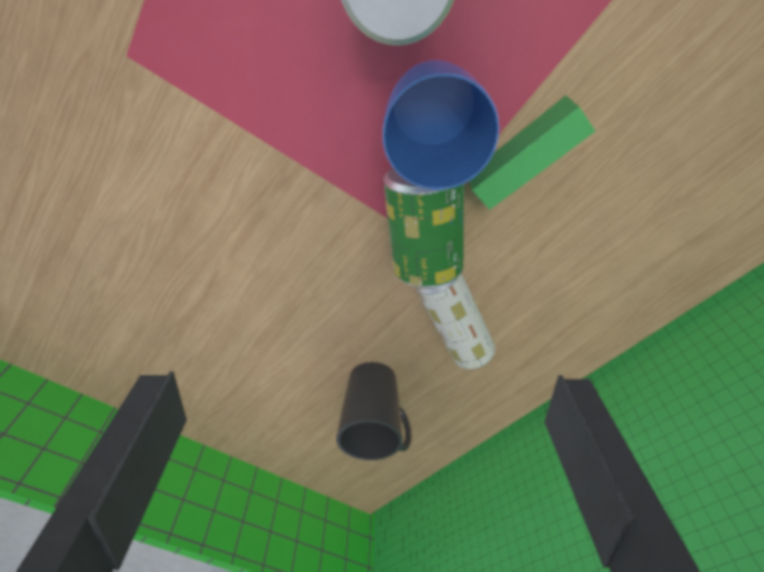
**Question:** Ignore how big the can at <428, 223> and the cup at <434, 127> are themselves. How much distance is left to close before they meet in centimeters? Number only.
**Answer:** 0.5

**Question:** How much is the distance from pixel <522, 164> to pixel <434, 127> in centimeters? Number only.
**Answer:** 8.9

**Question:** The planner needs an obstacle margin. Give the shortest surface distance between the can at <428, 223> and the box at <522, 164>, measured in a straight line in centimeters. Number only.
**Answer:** 0.8

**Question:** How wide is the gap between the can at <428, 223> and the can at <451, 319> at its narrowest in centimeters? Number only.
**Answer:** 0.8

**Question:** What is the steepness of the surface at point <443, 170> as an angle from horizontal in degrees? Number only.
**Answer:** 87

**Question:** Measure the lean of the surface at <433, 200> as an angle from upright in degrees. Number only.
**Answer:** 80

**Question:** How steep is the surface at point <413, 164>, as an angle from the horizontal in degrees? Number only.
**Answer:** 87

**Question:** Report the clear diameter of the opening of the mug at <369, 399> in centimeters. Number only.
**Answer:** 7.3

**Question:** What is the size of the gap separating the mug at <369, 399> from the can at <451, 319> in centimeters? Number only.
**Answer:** 8.9

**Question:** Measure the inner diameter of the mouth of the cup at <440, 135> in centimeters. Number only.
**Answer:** 8.6

